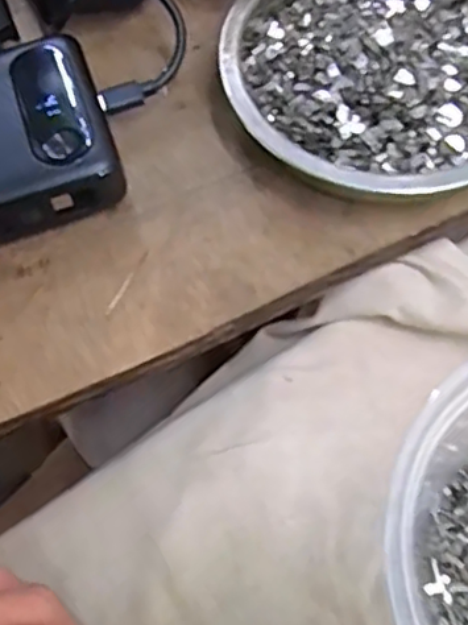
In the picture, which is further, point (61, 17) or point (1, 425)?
point (61, 17)

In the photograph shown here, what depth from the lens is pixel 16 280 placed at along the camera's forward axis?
10.87 inches

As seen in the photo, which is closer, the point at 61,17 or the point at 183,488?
the point at 183,488

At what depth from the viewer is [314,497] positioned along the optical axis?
267mm

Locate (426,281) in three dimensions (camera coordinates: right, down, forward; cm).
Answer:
(7.3, -1.2, 29.4)

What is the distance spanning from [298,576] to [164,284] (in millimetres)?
106

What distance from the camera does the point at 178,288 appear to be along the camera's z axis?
273mm

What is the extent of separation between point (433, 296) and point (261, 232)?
6.9 cm

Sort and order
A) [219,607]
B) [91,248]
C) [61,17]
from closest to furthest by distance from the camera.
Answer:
[219,607]
[91,248]
[61,17]

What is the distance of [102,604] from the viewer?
0.852 feet

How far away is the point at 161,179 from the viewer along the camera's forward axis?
0.965ft

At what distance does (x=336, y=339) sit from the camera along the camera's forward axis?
300 millimetres

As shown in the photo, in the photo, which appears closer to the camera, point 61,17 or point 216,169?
point 216,169

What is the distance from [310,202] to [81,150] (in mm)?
85

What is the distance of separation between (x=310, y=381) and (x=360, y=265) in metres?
0.05

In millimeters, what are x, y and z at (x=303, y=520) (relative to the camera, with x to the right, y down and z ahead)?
(23, 68, 263)

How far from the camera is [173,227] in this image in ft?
0.93

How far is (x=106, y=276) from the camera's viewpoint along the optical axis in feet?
0.90

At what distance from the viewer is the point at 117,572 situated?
26.2cm

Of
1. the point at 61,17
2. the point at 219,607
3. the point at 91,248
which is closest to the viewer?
the point at 219,607

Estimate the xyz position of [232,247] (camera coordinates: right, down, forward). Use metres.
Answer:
(0.000, -0.024, 0.281)

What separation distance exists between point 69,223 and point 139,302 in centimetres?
4.0

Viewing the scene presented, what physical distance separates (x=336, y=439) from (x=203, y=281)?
0.07m
